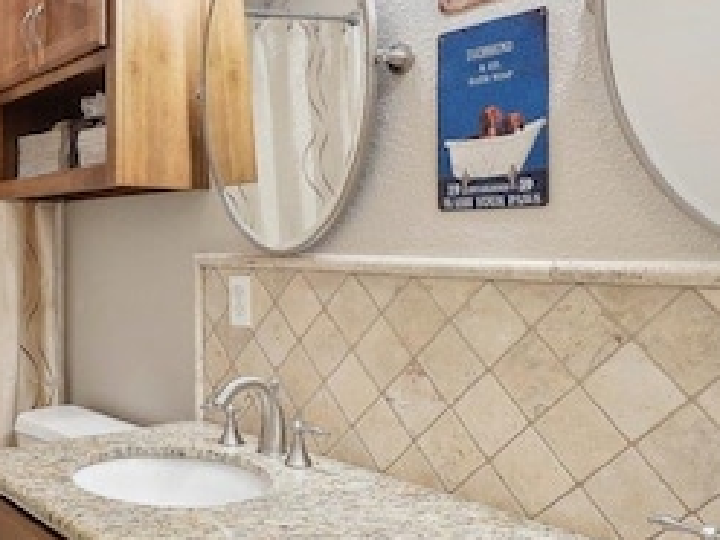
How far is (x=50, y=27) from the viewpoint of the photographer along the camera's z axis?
1.79 metres

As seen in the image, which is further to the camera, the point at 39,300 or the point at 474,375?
the point at 39,300

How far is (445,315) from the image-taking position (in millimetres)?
1351

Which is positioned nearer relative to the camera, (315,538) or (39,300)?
(315,538)

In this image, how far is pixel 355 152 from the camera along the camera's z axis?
4.75ft

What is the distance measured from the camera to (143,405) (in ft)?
6.64

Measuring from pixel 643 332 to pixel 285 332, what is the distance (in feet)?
2.22

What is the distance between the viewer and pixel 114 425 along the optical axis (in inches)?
79.2

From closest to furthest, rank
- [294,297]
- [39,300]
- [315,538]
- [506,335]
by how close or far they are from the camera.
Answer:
[315,538]
[506,335]
[294,297]
[39,300]

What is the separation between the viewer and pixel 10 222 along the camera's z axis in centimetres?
221

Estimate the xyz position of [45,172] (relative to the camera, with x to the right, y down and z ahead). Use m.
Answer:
(-0.81, -0.25, 1.94)

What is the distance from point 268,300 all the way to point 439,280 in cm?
42

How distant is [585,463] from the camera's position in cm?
120

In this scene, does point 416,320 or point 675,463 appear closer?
point 675,463

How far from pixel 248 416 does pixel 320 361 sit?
27 cm

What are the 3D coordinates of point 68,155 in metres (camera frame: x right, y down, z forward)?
(-0.72, -0.29, 1.89)

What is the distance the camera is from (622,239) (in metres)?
1.19

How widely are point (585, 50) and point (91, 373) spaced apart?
160 centimetres

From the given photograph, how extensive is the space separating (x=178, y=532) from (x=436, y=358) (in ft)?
1.69

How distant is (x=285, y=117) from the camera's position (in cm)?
158

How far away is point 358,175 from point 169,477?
0.68 metres

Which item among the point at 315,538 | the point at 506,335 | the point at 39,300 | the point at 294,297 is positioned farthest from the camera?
the point at 39,300

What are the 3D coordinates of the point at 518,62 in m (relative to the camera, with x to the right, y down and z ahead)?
(0.21, -0.30, 1.28)
